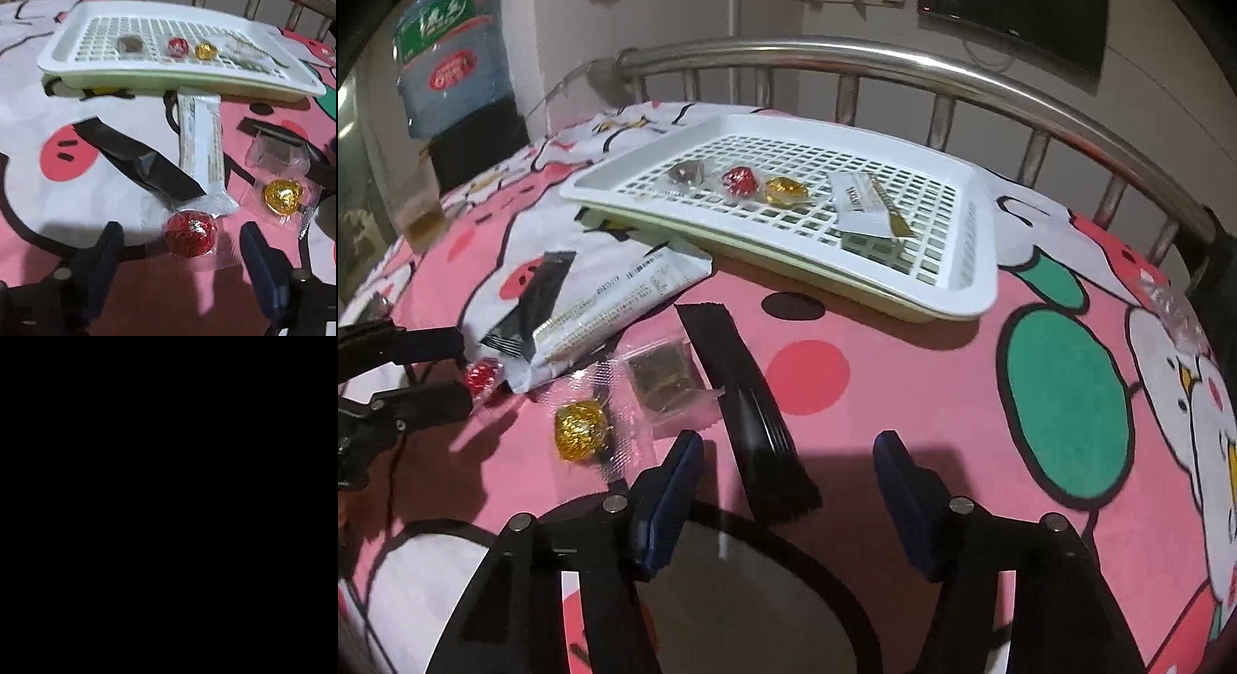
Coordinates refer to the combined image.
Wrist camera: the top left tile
1. how far between the white bar packet seen at 200,144 and the red foil candy seen at 190,233
[mm]
77 mm
2. Can the hand, opened 60 mm, get around the red foil candy seen at 190,233? (Y/N)
Y
3. which one closer to camera, the red foil candy seen at 190,233 or the white bar packet seen at 200,144?
The red foil candy
